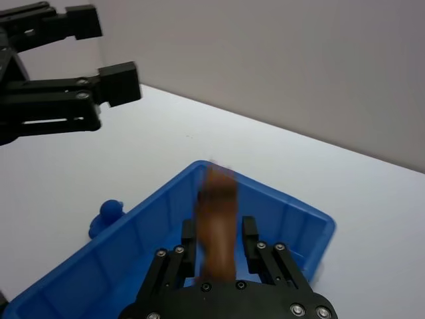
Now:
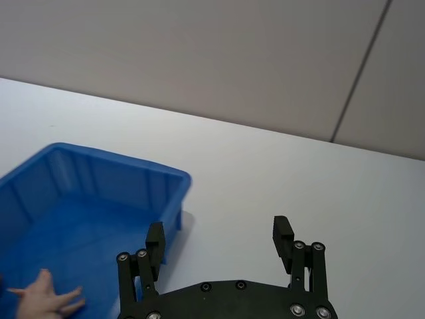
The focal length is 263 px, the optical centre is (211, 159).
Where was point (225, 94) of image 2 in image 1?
[365, 123]
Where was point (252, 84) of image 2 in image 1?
[405, 116]
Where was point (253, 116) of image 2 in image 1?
[397, 152]
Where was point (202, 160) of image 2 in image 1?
[332, 195]
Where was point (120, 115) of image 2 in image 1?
[247, 132]
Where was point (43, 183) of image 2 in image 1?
[185, 196]
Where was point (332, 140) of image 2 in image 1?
out of view
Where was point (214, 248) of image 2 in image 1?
[347, 307]
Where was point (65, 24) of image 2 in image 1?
[210, 43]
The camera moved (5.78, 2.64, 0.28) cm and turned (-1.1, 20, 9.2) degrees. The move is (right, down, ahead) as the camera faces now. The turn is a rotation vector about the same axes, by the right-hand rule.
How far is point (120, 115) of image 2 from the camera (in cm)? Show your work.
In image 1: (247, 132)
Lens distortion: small
Corrected for the turn = (247, 132) rotated by (1.1, -20, -9.2) degrees = (149, 128)
Disparity in x = 149 - 120 = 29 px
Pixels from centre = 149 - 211 = -62 px
Depth = (focal length · move right - pixels from centre · move ahead) / disparity = (263 · 5.78 - (-62) · 0.28) / 29 = (1520.14 - (-17.36)) / 29 = 1537.5 / 29 = 53.0 cm
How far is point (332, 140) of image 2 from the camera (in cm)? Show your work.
In image 1: out of view, so can't triangulate
Depth ≈ 50.6 cm
